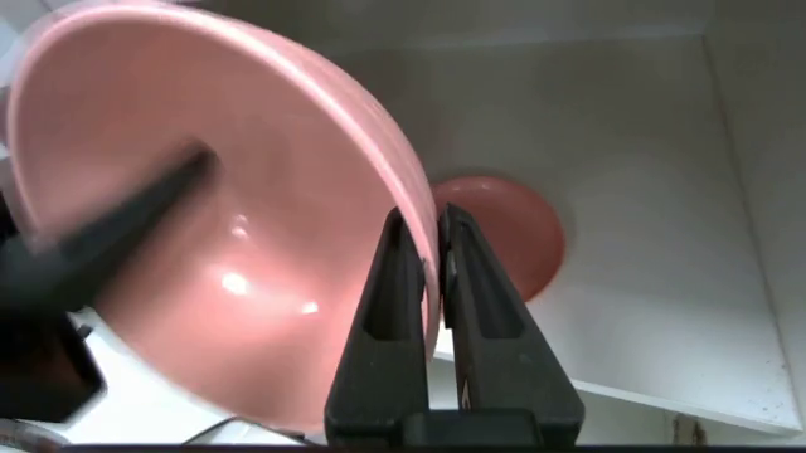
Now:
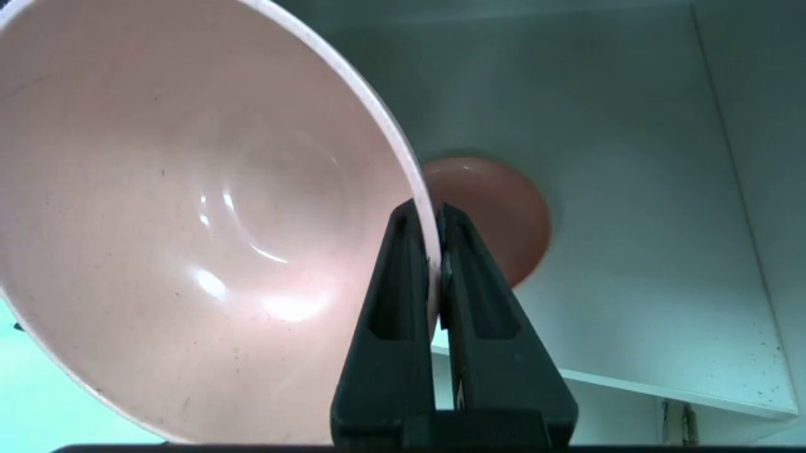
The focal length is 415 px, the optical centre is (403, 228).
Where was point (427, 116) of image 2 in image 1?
[446, 136]
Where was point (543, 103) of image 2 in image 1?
[557, 126]
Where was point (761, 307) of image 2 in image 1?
[766, 327]
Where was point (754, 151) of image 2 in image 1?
[761, 177]
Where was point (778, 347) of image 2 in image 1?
[783, 366]
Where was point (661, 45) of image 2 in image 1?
[672, 73]
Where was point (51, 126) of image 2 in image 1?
[140, 151]
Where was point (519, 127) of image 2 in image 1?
[534, 149]
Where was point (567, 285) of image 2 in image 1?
[579, 300]
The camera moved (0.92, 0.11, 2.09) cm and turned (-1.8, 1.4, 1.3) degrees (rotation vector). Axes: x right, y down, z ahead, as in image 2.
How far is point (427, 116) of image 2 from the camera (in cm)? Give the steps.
Match in image 1: (446, 136)
Lens distortion: small
With the camera's turn undone = (446, 136) rotated by (1.8, -1.4, -1.3) degrees = (434, 122)
Shift in x = 434 - 427 = 7 px, too small to triangulate
Depth: about 46.3 cm
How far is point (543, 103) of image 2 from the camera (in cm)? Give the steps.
Match in image 1: (557, 126)
Lens distortion: small
With the camera's turn undone = (557, 126) rotated by (1.8, -1.4, -1.3) degrees = (544, 110)
Shift in y = 110 - 103 = 7 px, too small to triangulate
Depth: about 43.4 cm
